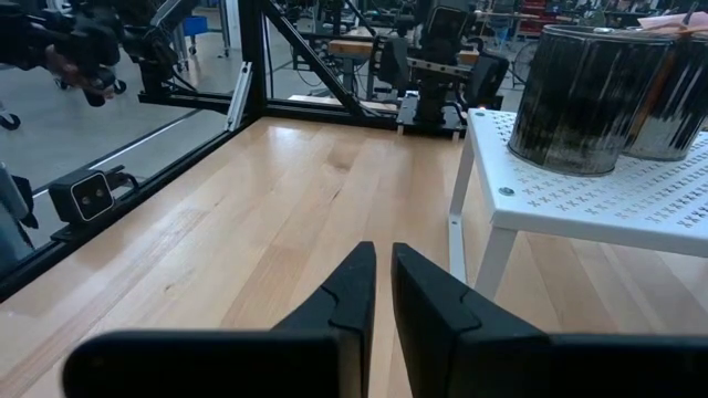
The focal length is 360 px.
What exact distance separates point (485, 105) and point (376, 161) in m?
0.182

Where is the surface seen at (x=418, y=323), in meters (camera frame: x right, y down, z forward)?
(0.015, 0.028, 0.080)

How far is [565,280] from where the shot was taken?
35.6 centimetres

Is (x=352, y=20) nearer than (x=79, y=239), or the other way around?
(x=79, y=239)

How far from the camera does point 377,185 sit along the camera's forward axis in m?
0.515

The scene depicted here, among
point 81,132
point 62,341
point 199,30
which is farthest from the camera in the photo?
point 199,30

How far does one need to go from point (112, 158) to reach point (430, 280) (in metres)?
2.712

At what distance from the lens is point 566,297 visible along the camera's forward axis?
33.5 cm

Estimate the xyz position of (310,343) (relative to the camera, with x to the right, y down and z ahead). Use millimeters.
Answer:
(-4, 14, 35)

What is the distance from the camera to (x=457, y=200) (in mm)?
444

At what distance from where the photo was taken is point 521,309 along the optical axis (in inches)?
12.65

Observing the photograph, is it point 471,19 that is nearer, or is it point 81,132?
point 471,19

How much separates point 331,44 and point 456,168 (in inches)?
59.19

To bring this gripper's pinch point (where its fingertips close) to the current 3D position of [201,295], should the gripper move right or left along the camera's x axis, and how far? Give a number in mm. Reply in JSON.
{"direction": "left", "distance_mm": 144}

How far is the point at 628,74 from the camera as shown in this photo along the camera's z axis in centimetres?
21.7

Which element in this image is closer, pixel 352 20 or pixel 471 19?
pixel 471 19

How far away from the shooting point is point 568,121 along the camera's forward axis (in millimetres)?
239

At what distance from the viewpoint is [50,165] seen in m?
2.152

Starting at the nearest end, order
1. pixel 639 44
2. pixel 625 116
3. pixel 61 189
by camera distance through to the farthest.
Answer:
pixel 639 44
pixel 625 116
pixel 61 189

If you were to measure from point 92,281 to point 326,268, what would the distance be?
215 mm

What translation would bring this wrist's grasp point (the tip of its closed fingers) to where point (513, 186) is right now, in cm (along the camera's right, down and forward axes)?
(9.4, -2.6, 12.4)

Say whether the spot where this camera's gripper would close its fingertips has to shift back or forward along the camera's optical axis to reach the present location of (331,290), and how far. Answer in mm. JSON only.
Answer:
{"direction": "back", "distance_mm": 36}

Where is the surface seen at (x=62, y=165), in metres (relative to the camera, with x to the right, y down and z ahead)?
(-1.760, -0.196, 2.160)

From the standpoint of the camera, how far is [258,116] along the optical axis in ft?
2.454

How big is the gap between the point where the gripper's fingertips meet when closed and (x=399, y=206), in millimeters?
364

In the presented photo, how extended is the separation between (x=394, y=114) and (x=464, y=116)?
0.141 meters

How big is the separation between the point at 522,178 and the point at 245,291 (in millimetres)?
248
